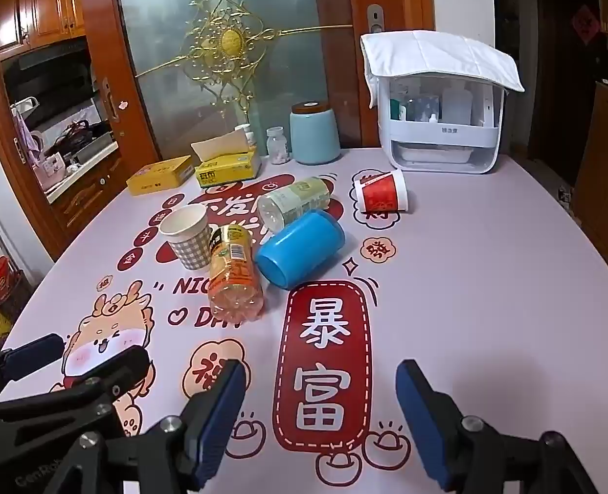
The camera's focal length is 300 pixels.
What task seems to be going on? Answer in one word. Tidying
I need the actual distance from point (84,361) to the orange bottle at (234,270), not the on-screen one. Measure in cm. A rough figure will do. 27 centimetres
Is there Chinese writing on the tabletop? Yes, there is Chinese writing on the tabletop.
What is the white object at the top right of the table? A cloth-covered storage box
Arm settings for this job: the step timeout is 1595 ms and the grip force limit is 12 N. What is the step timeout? The step timeout is 1595 ms.
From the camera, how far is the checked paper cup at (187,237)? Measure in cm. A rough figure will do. 38 centimetres
